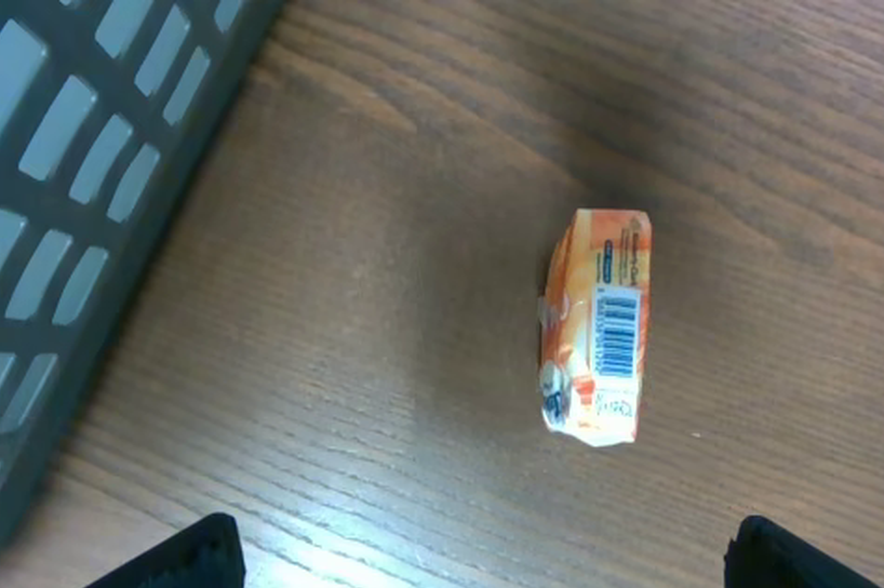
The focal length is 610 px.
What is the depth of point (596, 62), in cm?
26.0
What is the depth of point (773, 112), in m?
0.262
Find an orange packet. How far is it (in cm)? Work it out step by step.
Pixel: (594, 306)
Edges: (590, 443), (597, 211)
Apparent size = sqrt((597 - 590)^2 + (443 - 211)^2) = 232 px
Real size: about 7.6 cm
Distance = focal length * real size / apparent size = 610 * 7.6 / 232 = 20.0 cm
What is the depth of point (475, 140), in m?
0.255
